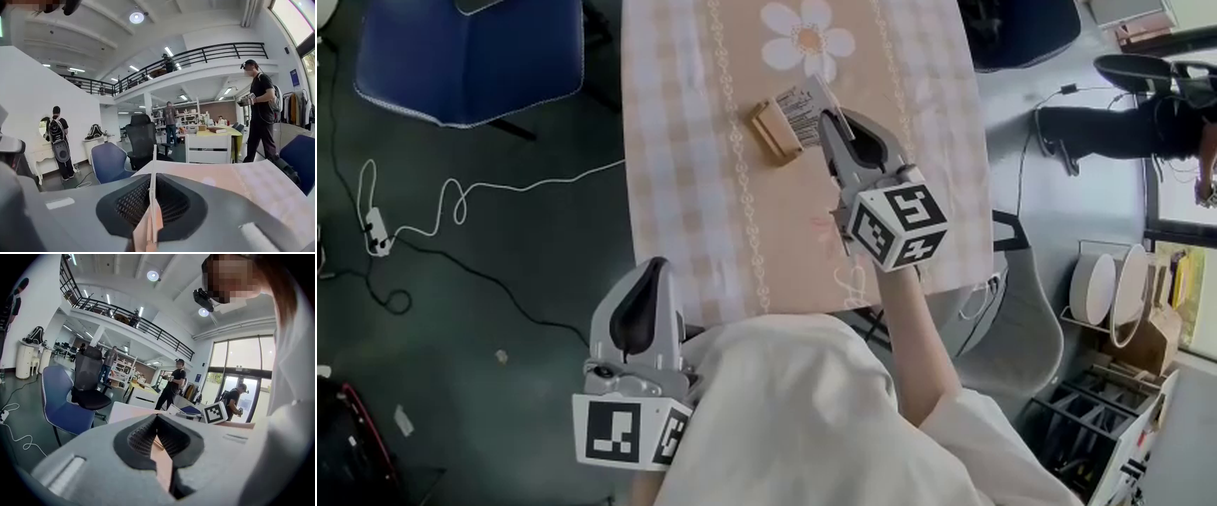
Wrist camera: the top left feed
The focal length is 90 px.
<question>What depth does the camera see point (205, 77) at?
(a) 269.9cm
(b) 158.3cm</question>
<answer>(a) 269.9cm</answer>
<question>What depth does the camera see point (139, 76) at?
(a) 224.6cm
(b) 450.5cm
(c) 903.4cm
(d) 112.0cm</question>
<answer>(b) 450.5cm</answer>
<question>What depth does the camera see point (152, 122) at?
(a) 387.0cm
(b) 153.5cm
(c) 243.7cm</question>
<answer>(b) 153.5cm</answer>
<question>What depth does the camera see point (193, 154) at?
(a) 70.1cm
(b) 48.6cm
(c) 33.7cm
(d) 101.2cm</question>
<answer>(a) 70.1cm</answer>
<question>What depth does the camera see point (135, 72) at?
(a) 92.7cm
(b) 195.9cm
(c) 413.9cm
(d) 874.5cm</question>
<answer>(c) 413.9cm</answer>
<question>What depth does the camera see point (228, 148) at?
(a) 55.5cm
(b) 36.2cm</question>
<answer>(a) 55.5cm</answer>
